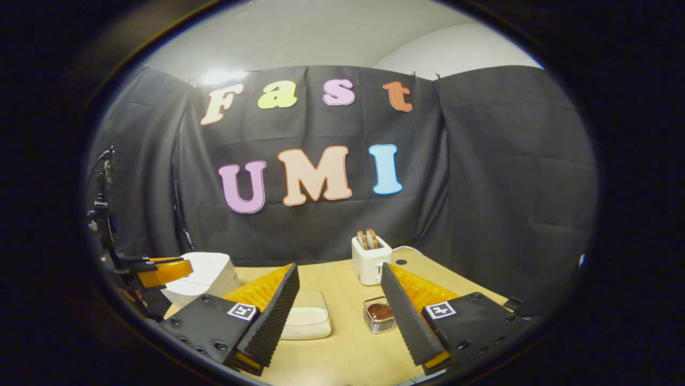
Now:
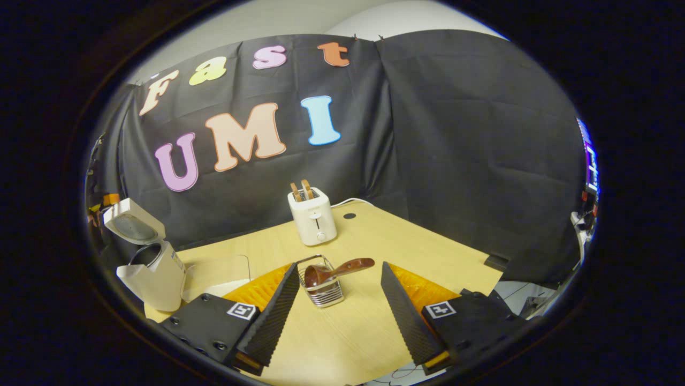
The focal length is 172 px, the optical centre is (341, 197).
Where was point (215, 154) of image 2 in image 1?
[285, 188]
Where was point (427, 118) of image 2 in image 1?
[480, 173]
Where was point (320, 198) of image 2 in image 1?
[385, 249]
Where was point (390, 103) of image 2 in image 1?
[447, 154]
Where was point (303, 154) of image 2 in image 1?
[366, 201]
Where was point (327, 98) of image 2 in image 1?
[393, 148]
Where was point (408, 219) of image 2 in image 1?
[447, 265]
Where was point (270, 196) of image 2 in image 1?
[330, 234]
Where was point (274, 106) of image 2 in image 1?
[344, 150]
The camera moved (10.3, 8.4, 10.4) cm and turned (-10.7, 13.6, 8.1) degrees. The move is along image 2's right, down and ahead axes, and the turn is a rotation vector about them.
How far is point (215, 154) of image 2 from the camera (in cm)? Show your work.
Same point in image 1: (285, 188)
Lens distortion: too large to triangulate
Depth ~ 63.0 cm
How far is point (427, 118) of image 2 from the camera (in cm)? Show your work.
Same point in image 1: (480, 173)
Lens distortion: too large to triangulate
Depth ~ 79.1 cm
